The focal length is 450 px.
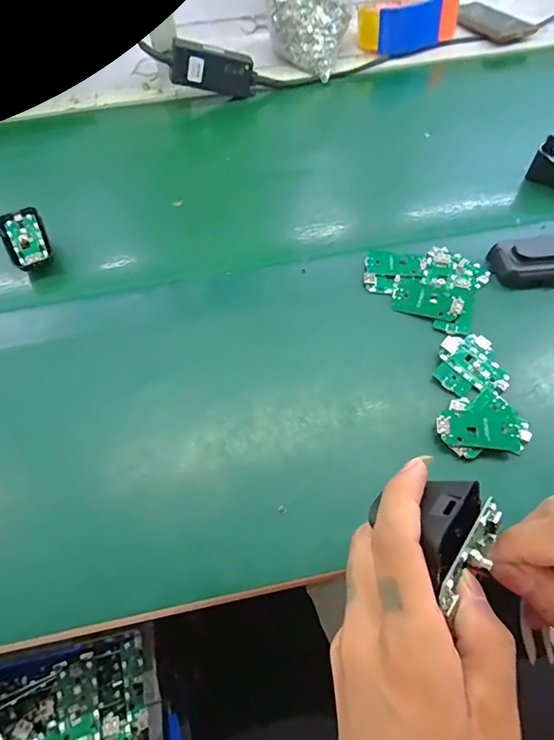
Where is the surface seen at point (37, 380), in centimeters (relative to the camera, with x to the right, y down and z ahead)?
(-21.5, 0.9, 40.3)

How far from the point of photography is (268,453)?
1.188 feet

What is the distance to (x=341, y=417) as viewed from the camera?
1.240 ft

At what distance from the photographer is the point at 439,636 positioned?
0.534ft

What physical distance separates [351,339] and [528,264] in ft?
0.63

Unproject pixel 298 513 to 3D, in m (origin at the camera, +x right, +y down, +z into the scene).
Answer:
(0.017, 0.111, 0.348)

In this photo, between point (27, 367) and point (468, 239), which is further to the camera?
point (468, 239)

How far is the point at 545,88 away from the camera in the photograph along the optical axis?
764 mm

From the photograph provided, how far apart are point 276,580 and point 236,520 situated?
0.05m

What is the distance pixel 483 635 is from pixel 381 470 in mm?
188

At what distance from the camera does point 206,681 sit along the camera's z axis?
1.419 feet

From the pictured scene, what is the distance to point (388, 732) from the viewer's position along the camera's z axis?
15.8cm

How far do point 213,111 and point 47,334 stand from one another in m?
0.47

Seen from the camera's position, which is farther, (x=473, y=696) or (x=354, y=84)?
(x=354, y=84)

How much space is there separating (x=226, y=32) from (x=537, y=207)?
2.122 ft

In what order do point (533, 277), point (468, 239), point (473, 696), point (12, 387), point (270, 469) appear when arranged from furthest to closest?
1. point (468, 239)
2. point (533, 277)
3. point (12, 387)
4. point (270, 469)
5. point (473, 696)

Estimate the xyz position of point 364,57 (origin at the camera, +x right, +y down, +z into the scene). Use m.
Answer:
(0.146, -0.520, 0.748)

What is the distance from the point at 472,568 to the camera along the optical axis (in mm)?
204

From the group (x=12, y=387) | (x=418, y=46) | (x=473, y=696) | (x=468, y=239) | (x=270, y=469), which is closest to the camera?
(x=473, y=696)

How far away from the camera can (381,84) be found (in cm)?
76.3

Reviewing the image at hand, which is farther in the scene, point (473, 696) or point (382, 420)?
point (382, 420)

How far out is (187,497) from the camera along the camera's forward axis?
35.2cm

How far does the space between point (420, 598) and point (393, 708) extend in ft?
0.12
